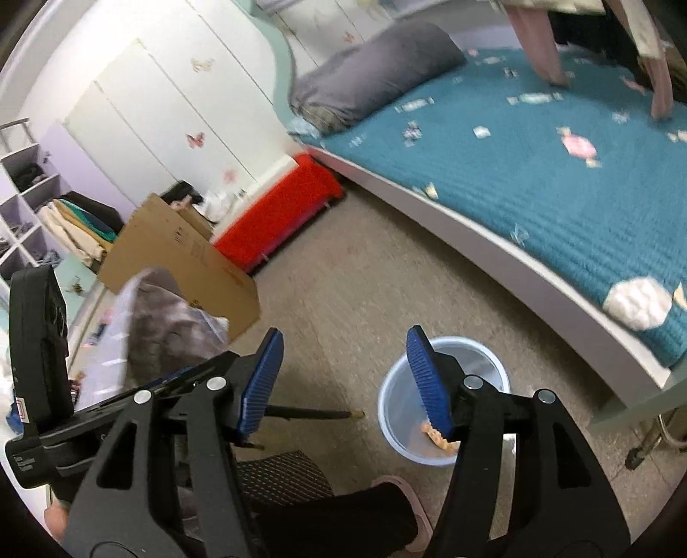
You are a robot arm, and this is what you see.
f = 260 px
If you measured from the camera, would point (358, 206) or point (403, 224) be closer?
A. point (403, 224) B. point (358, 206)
A
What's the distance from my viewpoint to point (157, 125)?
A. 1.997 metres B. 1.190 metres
B
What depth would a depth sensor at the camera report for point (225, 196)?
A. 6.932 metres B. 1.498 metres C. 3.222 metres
B
